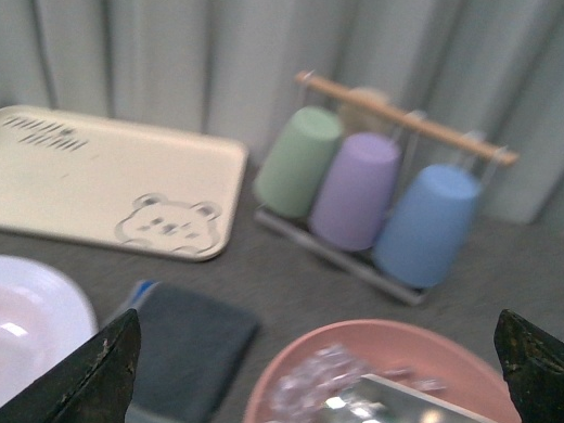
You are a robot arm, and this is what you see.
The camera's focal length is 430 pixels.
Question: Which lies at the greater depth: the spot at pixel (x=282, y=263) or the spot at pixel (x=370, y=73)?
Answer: The spot at pixel (x=370, y=73).

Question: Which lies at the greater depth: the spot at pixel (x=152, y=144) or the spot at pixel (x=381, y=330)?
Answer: The spot at pixel (x=152, y=144).

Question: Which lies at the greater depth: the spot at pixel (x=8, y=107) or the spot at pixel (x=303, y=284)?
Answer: The spot at pixel (x=8, y=107).

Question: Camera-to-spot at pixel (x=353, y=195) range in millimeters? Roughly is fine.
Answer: About 427 millimeters.

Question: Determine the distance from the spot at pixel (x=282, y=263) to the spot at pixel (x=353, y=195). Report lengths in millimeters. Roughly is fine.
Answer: About 130 millimeters.

